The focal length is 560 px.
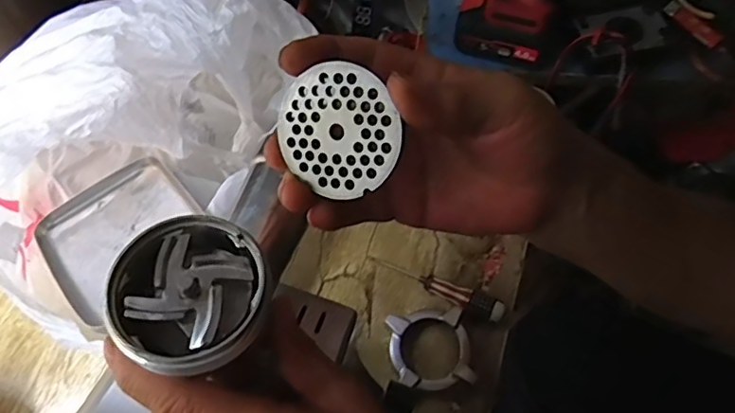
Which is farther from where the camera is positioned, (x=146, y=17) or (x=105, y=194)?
(x=105, y=194)

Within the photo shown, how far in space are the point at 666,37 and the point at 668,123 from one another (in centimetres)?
36.7

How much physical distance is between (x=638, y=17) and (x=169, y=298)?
0.716m

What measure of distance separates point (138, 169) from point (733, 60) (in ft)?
2.524

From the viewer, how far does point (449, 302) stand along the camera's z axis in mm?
555

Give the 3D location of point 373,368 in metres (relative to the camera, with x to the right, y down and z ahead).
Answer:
(0.006, 0.154, 0.533)

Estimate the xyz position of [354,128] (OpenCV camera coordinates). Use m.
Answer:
(-0.006, -0.035, 0.247)

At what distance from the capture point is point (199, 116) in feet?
2.227

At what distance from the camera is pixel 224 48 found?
526 millimetres

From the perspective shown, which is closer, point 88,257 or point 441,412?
point 441,412

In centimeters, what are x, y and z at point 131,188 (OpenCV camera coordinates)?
(-27.0, -2.0, 63.7)

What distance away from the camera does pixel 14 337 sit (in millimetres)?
569

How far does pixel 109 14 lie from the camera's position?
551 millimetres

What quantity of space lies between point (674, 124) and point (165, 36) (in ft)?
2.999

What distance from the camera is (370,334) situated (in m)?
0.553

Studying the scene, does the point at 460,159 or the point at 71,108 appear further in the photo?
the point at 71,108

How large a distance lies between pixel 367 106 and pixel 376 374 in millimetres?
350

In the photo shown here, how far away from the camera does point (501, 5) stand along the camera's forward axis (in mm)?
672

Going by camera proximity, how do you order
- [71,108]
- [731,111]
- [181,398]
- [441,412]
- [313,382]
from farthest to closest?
[731,111], [441,412], [71,108], [313,382], [181,398]

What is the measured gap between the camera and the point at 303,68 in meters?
0.250

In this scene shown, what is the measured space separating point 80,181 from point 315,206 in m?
0.493

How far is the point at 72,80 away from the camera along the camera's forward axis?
1.596 feet

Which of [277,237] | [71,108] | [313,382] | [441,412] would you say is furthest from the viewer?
[441,412]
